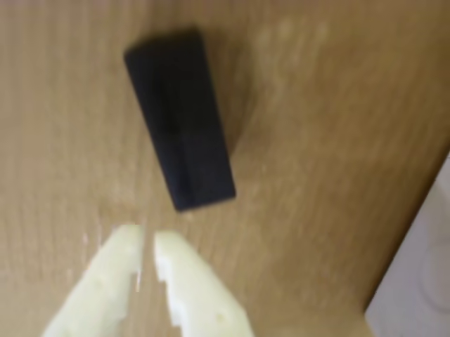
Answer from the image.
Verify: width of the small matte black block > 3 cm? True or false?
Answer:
False.
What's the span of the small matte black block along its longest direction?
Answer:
It's 4.0 cm long.
